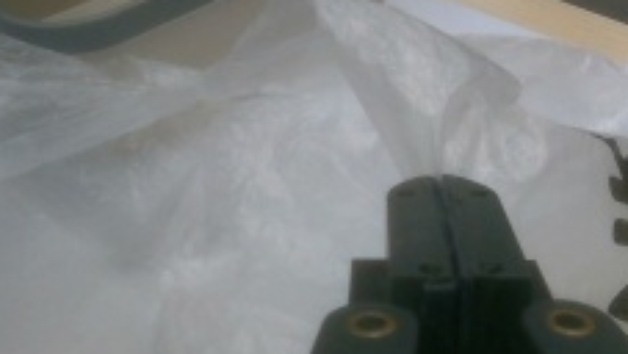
> In terms of distance from the camera, does the point at (x=377, y=330) exceed the point at (x=123, y=214)? Return a boolean.
false
> How far is the point at (x=377, y=330) from the bag at pixel (x=283, y=128) (cm)?
27.3 cm
> I need to know which of the point at (x=582, y=316) and the point at (x=247, y=12) is farther from the camera.
the point at (x=247, y=12)
> Camera distance of the bag at pixel (x=283, y=128) (cm)?
33.9 cm
> In this picture, how far from the camera is the point at (x=410, y=286) (cm)?
7.8 cm
> I want to know how far the point at (x=123, y=214) is from the point at (x=167, y=300). In cm, please.
6.2 cm
